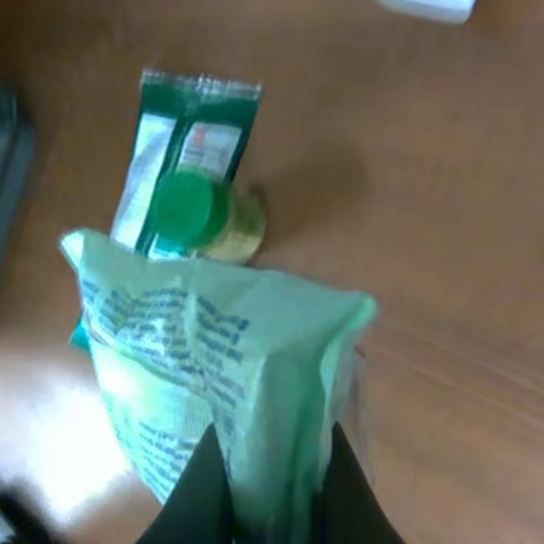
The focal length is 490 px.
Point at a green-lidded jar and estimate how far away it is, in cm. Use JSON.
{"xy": [207, 219], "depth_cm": 37.3}
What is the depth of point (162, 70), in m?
0.554
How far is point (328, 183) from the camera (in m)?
0.419
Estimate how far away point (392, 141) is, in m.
0.396
